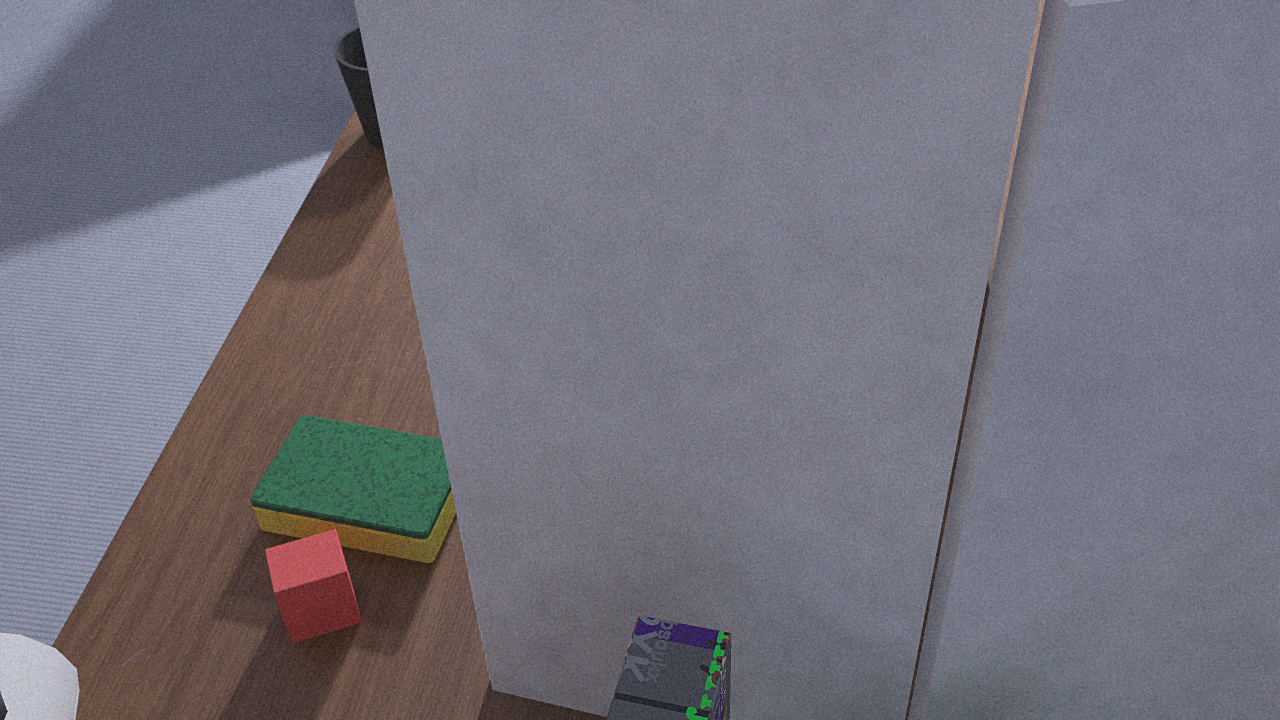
- the sponge near [359, 488] camera depth (cm): 77
- point [711, 372] to the sponge near [359, 488] straight line (cm): 33
- nearest pick (the block near [312, 586], point [711, 372]): point [711, 372]
- sensor-to-point [986, 642] distance (cm): 56
- depth reading for point [1106, 614] (cm): 56
- point [858, 642] camera range (cm): 59
